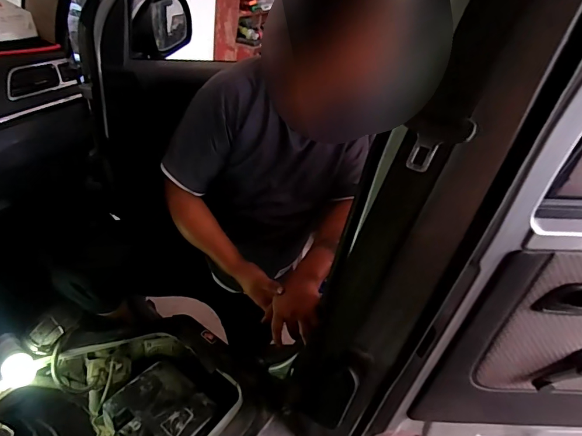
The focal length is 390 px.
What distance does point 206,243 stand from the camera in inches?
31.66

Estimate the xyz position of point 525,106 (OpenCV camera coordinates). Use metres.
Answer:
(0.239, -0.117, 0.463)

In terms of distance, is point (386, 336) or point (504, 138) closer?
point (504, 138)

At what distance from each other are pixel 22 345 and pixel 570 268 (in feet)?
3.246

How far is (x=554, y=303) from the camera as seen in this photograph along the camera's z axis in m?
0.675

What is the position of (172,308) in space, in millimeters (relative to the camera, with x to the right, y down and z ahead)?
(-559, 420, 1738)

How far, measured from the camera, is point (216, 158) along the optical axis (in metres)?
0.772

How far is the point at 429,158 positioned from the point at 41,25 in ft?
3.122

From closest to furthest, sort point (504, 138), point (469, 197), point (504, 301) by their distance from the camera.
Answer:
point (504, 138) < point (469, 197) < point (504, 301)

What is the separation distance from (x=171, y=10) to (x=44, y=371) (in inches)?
52.89

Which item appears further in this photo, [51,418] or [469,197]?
[51,418]

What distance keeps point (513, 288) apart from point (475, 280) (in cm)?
6.3

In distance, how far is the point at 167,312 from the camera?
68.06 inches

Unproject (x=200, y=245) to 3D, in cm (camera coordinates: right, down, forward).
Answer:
(-19.6, 5.8, 80.2)

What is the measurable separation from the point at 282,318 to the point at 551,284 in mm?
422

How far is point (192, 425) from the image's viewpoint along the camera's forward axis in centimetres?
76.5

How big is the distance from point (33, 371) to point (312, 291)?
2.015 ft

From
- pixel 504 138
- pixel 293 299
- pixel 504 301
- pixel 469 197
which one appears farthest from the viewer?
pixel 293 299

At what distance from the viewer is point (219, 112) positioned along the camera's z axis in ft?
2.420

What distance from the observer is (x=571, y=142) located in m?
0.522

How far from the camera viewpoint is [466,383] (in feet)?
2.566

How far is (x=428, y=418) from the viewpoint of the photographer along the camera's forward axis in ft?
2.790
